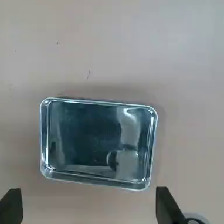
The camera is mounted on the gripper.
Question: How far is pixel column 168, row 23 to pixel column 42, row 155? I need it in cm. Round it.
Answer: 42 cm

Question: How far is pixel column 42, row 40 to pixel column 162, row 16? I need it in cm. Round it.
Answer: 26 cm

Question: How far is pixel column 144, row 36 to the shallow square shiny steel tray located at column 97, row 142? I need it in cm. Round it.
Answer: 26 cm

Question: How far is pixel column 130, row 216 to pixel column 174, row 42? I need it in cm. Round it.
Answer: 43 cm

